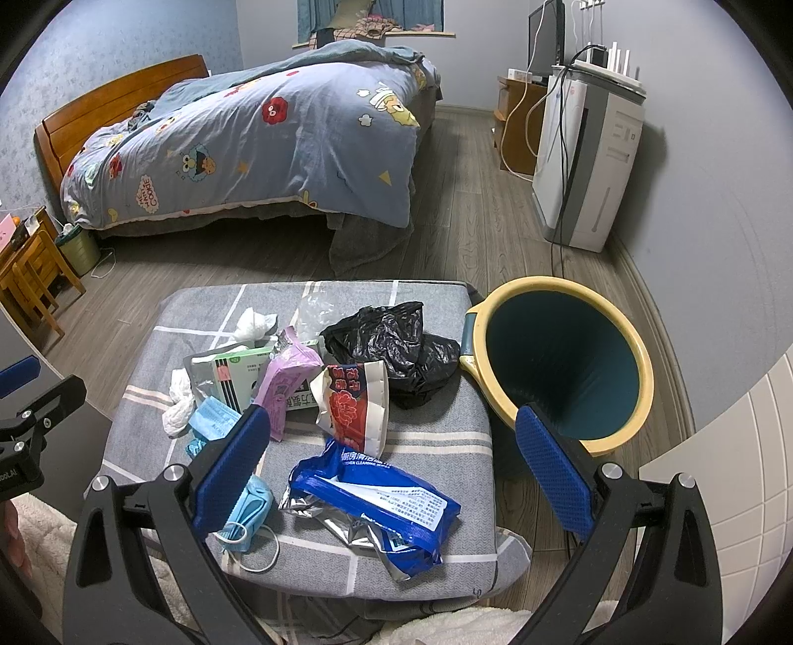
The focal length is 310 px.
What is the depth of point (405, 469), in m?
0.276
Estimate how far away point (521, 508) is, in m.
0.423
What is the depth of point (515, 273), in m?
0.812
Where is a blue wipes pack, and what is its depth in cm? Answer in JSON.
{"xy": [372, 501], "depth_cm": 21.1}
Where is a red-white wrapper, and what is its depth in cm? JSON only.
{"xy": [355, 405], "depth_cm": 28.1}
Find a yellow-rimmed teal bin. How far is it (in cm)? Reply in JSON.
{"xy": [560, 357], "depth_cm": 46.9}
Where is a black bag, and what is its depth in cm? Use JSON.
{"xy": [397, 343], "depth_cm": 32.6}
